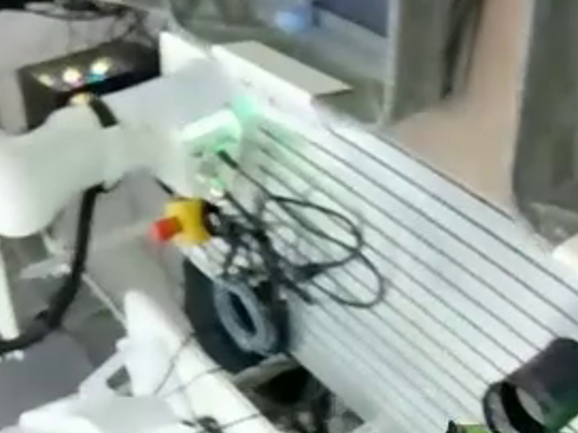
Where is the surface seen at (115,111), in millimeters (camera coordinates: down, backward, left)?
(-143, -1014, 229)

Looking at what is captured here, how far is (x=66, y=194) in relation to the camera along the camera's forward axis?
39.05 inches

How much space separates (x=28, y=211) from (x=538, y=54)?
2.317ft

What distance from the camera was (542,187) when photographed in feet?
1.565

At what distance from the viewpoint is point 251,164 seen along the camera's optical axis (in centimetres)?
109.2

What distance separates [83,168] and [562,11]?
2.372 feet

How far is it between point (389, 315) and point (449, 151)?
39.2cm

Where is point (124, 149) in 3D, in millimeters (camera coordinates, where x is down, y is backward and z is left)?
(-92, -1025, 220)

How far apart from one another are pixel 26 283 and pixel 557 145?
230.5 centimetres

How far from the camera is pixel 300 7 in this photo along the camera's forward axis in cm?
66.1

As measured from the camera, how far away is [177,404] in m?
1.274

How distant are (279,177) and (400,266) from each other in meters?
0.229

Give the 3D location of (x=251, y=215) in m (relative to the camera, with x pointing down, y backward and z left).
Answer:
(-0.002, -1.109, 0.053)

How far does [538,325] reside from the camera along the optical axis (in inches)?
30.33

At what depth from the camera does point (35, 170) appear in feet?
3.072

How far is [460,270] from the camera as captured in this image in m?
0.840

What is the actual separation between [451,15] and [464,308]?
42.3cm

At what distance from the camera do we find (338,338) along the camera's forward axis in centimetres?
106.7
